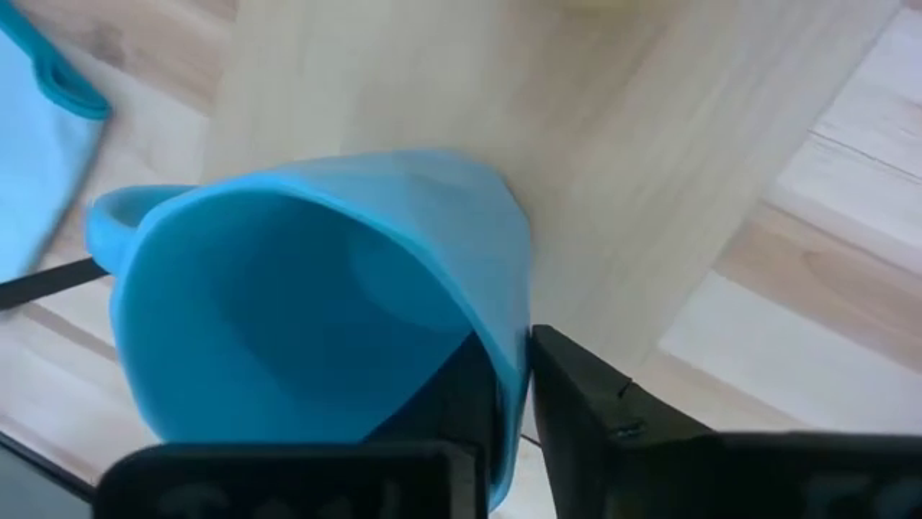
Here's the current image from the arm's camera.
how much to move the arm left or right and up or down so it lines up with the bright blue mug -> left by 2.2 inches, then up by 0.1 inches
Going 2.5 inches along the direction the fingers point: short of the bright blue mug still? -> nope
how much to move the arm left or right and up or down so it lines up with the handle @ (104,231) -> left by 3.3 inches, then up by 1.1 inches
